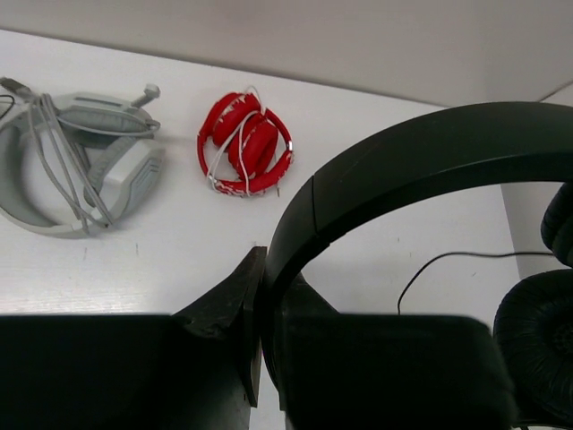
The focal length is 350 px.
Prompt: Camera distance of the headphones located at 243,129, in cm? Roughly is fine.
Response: It's 51 cm away.

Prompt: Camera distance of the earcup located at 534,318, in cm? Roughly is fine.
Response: It's 15 cm away.

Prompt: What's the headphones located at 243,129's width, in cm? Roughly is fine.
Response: Close to 14 cm.

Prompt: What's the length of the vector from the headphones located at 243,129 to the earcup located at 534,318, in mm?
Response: Straight line: 431 mm.

